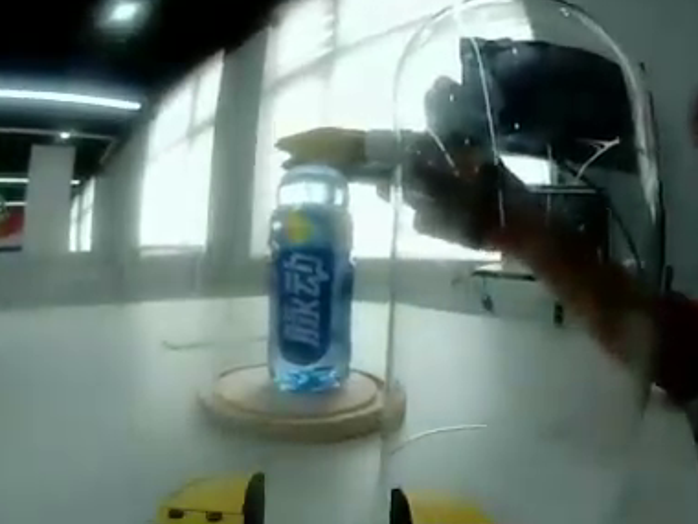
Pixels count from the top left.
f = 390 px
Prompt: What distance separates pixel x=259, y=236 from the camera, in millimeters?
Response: 2418

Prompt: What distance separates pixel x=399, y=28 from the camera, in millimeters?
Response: 1749

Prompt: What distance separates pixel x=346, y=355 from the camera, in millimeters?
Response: 318

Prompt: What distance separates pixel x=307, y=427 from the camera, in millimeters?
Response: 244

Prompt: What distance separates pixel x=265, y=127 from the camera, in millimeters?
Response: 2485

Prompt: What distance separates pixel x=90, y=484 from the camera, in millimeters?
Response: 152

